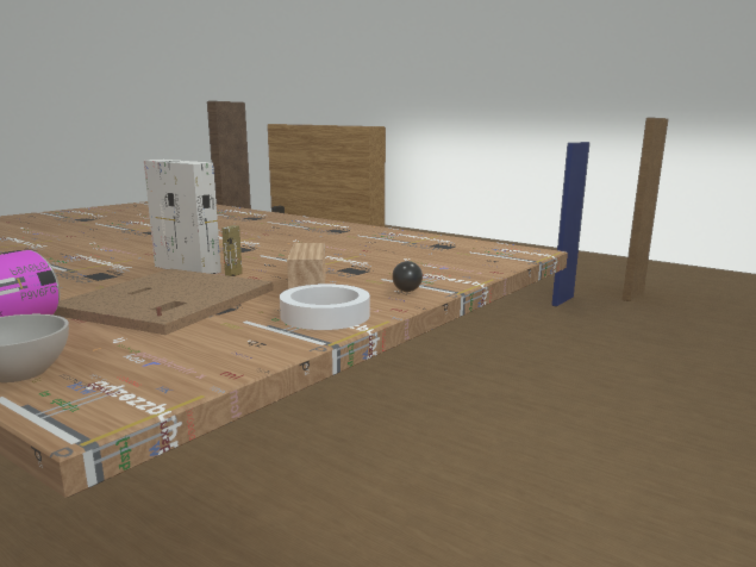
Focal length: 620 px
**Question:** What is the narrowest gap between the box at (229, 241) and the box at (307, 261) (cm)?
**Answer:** about 7.7cm

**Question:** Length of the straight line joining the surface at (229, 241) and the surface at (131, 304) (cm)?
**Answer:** about 19.2cm

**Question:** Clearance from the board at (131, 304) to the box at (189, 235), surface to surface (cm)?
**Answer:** about 1.7cm

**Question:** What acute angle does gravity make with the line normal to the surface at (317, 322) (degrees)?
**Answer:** about 90°

